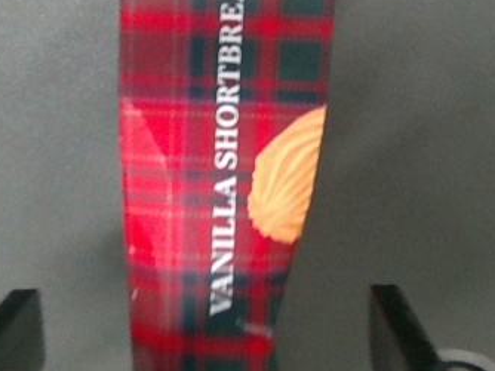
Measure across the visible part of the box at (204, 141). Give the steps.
Real size ≈ 4.0 cm
Endpoints: (121, 139), (319, 145)
Size in the image = √((319 − 121)² + (145 − 139)²) = 198 px
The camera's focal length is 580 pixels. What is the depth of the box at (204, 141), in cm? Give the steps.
Distance = focal length × real size ÷ size in the image = 580 × 4.0 ÷ 198 = 11.7 cm
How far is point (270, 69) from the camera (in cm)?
11.3
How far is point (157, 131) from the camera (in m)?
0.112
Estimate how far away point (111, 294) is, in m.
0.218
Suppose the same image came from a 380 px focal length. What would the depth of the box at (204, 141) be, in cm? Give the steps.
Distance = focal length × real size ÷ size in the image = 380 × 4.0 ÷ 198 = 7.7 cm
